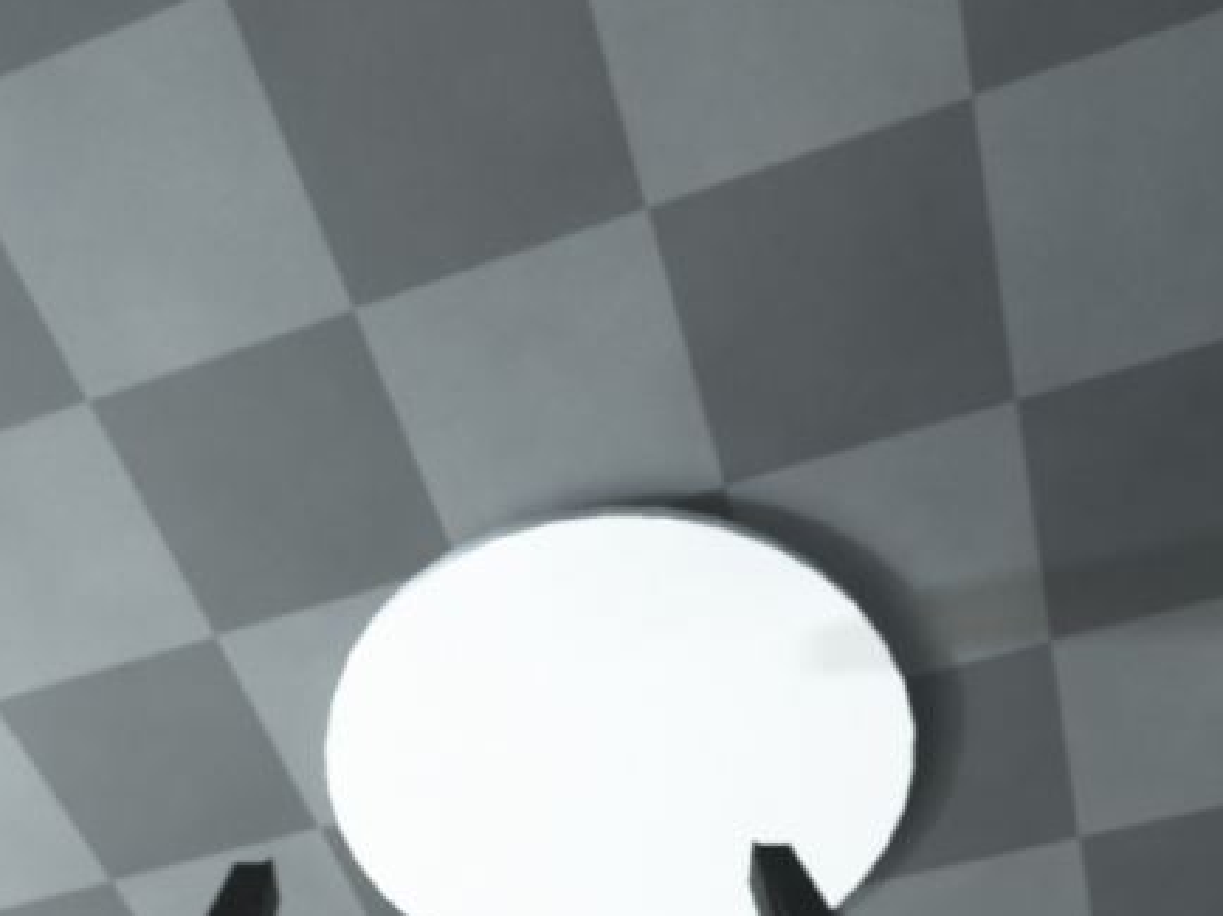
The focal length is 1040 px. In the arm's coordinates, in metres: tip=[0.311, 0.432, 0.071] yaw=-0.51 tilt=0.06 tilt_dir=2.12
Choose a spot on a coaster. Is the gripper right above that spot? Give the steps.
Coaster: pixel (615, 742)
Going straight down, the gripper lands at: (518, 725)
Error right in the image ≈ 0.017 m
Error up in the image ≈ -0.003 m
Image right, in the arm's axes = (cos(yaw), sin(yaw)) = (cos(-0.51), sin(-0.51)) = (0.873, -0.488)
Image up, in the arm's axes = (-sin(yaw), cos(yaw)) = (0.488, 0.873)
Move = error right · image right + error up · image up = 0.017 · (0.873, -0.488) + (-0.003) · (0.488, 0.873) = (0.013, -0.011) m
Goal = tip + move = (0.311, 0.432) + (0.013, -0.011) = (0.324, 0.421) m
Length of the move = √(0.013² + (-0.011)²) = 0.017 m
Lined up (within 0.02 m)? 0.017 < 0.02, so yes
